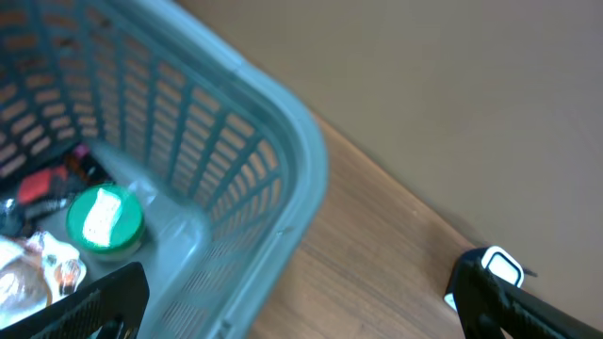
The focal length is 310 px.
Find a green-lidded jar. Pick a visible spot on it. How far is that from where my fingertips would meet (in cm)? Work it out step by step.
Where the fingertips would meet: at (298, 278), depth ≈ 9.5 cm
Green-lidded jar: at (105, 225), depth ≈ 29.5 cm
Ahead = object depth - fingertip depth = 29.5 - 9.5 = 20.0 cm
Right of the fingertips ≈ -18.9 cm
Down from the fingertips ≈ 2.0 cm
Total distance = √(ahead² + right² + down²) = √(20.0² + (-18.9)² + 2.0²) = 27.6 cm
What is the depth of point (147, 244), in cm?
37.8
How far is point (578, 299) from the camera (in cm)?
63.4
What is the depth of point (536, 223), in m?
0.55
